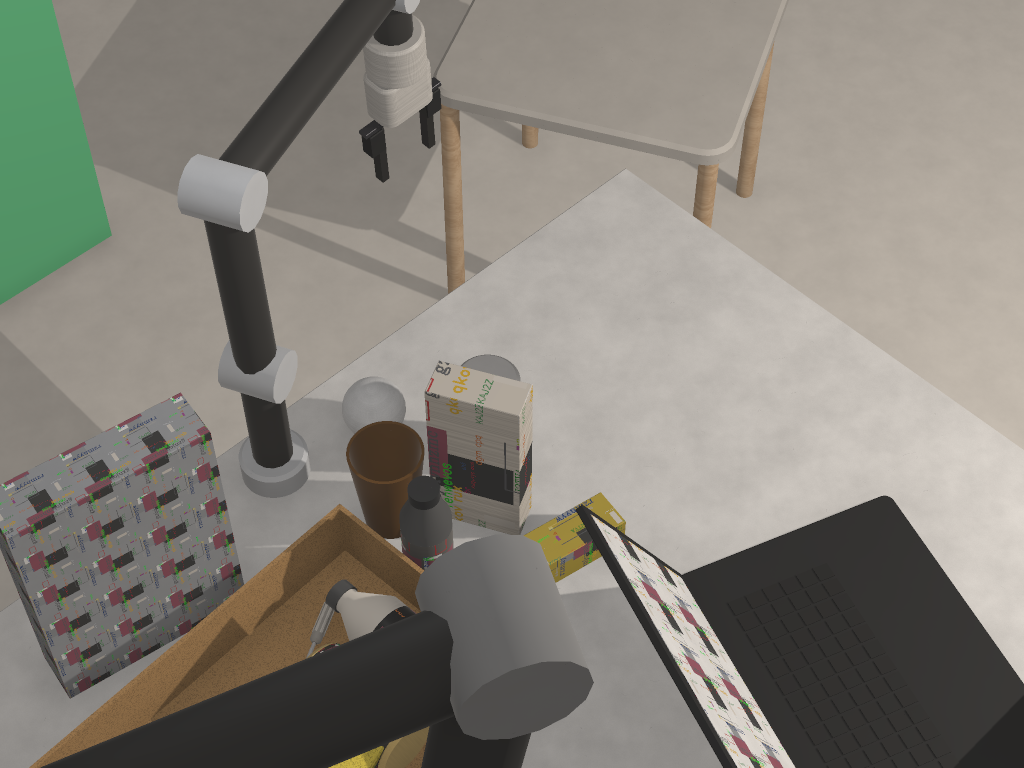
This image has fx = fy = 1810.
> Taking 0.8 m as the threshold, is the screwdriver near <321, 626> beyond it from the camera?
yes
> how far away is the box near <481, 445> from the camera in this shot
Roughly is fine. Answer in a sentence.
The box near <481, 445> has a depth from the camera of 1.7 m.
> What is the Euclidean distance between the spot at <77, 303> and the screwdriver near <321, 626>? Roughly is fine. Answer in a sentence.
The vector from the spot at <77, 303> to the screwdriver near <321, 626> has a length of 1.3 m.
